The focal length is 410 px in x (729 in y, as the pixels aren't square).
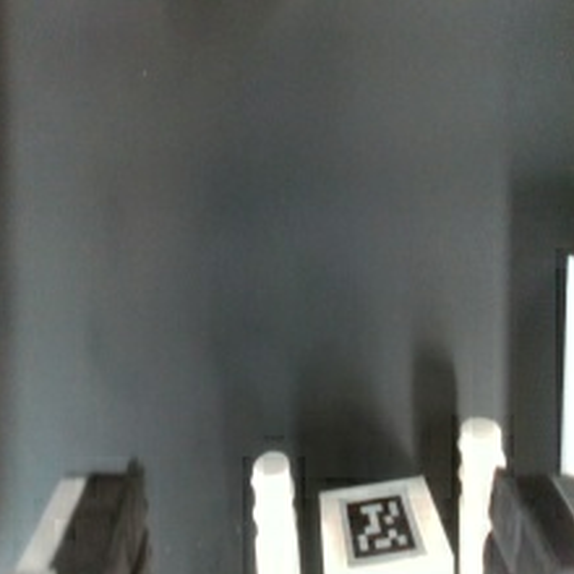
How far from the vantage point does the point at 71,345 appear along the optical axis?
150 mm

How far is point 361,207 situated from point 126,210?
0.270ft

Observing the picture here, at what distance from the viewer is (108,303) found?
14.9 cm

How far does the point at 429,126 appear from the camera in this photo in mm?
141

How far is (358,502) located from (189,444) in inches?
2.50

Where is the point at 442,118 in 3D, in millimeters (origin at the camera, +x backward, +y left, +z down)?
(-141, -53, -32)

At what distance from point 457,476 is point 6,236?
0.561ft

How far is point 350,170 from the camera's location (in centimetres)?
14.3

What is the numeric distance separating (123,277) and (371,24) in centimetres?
9.9

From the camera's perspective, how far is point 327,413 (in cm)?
15.3

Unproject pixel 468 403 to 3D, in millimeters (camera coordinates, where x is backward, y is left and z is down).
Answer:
(-153, -67, 24)

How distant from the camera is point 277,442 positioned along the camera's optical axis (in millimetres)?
154

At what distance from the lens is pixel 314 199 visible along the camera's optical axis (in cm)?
14.4

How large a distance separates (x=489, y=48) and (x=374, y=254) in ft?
0.176

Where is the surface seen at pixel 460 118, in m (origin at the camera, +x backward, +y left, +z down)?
(-0.141, -0.059, -0.032)

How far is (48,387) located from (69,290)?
0.023 m

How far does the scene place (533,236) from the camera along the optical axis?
0.145 meters

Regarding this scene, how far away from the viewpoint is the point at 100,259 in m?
0.147
